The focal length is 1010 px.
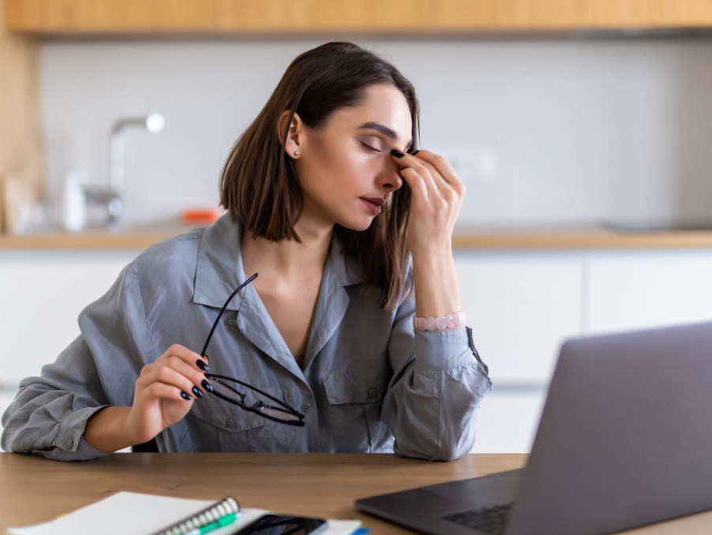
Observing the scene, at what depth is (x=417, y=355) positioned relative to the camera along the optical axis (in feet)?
4.48

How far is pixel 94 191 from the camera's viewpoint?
329cm

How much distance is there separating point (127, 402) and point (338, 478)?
0.41m

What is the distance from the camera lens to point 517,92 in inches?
133

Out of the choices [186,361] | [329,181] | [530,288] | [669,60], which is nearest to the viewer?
[186,361]

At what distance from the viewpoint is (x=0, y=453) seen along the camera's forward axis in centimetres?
131

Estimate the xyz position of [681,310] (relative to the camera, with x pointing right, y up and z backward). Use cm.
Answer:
(91, -12, -282)

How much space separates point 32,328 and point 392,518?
2.09 m

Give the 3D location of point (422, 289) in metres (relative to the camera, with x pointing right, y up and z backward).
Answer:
(0.09, -0.03, -1.38)

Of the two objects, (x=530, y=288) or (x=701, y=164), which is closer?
(x=530, y=288)

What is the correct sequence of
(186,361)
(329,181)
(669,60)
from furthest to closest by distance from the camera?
1. (669,60)
2. (329,181)
3. (186,361)

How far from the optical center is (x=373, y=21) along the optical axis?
118 inches

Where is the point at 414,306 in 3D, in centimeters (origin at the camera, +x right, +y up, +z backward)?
(9, -6, -154)

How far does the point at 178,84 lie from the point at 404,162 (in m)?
2.08

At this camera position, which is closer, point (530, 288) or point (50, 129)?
point (530, 288)

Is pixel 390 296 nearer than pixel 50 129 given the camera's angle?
Yes

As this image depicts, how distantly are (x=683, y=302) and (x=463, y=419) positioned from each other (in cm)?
169

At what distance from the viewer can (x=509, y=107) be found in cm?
339

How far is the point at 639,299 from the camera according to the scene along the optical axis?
9.25ft

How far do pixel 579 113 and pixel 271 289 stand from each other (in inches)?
82.1

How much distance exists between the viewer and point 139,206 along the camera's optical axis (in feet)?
11.3

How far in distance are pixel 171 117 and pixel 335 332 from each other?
2049 millimetres

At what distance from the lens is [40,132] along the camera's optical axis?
3.39 meters
